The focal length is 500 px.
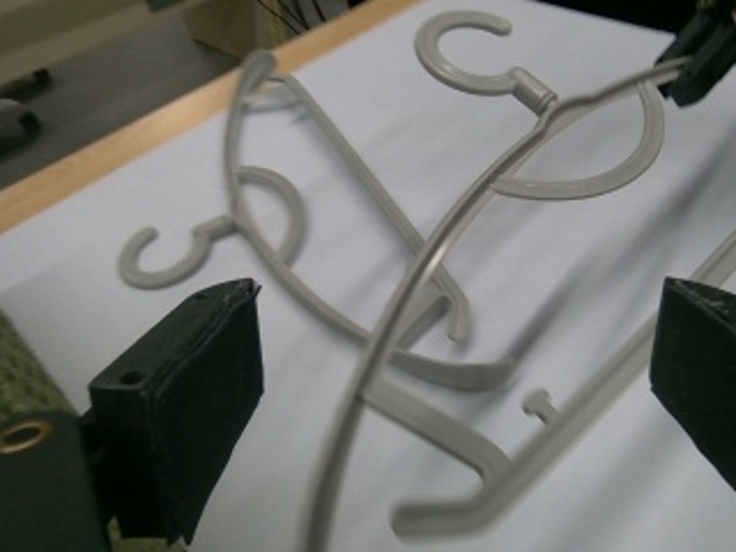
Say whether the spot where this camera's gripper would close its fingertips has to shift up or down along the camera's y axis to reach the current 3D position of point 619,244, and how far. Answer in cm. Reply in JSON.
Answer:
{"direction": "up", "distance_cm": 2.8}

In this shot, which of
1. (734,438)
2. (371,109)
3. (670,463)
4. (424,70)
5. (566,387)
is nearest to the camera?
(734,438)

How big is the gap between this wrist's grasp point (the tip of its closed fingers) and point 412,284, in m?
0.188

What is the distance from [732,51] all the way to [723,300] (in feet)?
0.791

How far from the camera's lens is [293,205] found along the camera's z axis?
0.376 m

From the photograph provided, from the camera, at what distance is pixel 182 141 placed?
1.514 feet

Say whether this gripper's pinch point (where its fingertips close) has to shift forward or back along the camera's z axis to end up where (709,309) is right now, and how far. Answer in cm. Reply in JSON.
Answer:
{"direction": "back", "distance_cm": 3.6}

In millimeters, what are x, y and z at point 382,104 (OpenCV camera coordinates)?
(15, -161, 468)

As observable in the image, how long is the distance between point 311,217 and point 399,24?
0.334m

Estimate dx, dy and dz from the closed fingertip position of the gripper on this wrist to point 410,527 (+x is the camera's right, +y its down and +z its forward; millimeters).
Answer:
(1, 107, 112)

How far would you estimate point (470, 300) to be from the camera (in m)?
0.311

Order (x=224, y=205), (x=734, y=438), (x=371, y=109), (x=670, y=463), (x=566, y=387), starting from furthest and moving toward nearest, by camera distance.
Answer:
(x=371, y=109) > (x=224, y=205) > (x=566, y=387) > (x=670, y=463) > (x=734, y=438)

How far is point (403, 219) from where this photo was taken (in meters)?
0.341

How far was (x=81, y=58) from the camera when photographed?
199.0 cm

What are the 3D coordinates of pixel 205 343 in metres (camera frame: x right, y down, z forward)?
(-0.024, 0.010, 0.077)

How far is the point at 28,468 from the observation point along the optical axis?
0.193 ft

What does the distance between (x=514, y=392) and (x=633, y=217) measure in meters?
0.168

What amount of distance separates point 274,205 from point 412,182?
10.8 cm

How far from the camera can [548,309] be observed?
0.979ft

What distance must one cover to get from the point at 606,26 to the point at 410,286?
42.5cm

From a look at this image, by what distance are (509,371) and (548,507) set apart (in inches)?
2.66

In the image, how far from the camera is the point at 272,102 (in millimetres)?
483

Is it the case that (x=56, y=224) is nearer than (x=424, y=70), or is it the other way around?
(x=56, y=224)

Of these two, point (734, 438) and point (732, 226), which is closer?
point (734, 438)

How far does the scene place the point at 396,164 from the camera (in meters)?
0.407

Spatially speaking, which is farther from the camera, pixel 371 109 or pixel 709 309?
pixel 371 109

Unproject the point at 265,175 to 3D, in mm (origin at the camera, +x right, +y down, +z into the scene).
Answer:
(-79, -79, 399)
